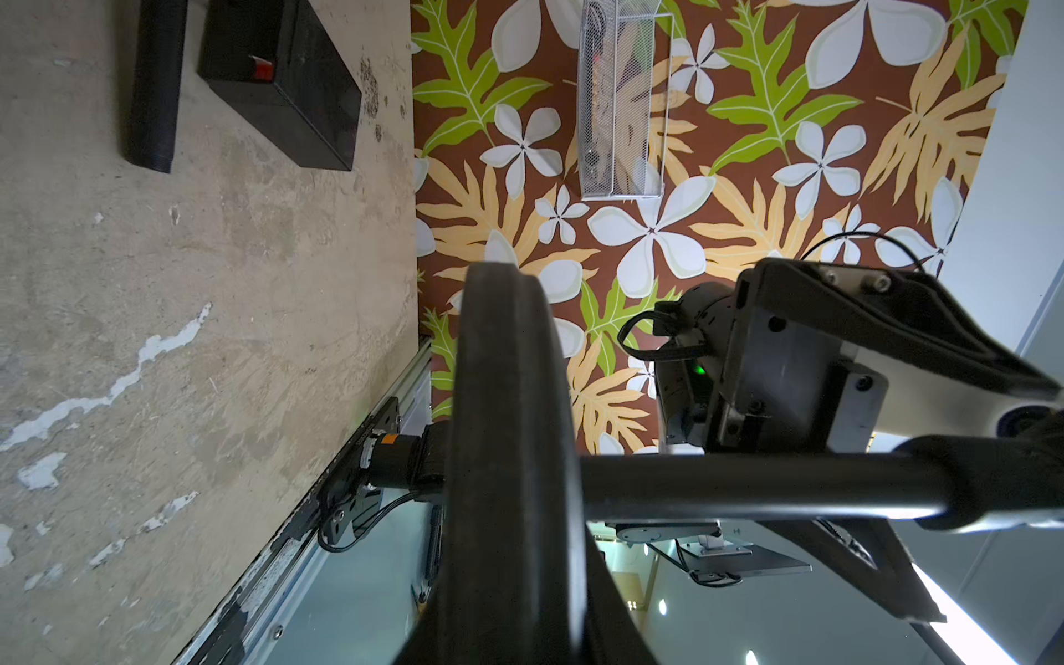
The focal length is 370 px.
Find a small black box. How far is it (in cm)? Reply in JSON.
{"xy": [271, 65], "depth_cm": 22.0}
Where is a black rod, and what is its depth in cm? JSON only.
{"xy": [160, 33], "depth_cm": 17.9}
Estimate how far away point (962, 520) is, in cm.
11.2
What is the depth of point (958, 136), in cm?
61.0
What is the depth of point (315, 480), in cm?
38.1
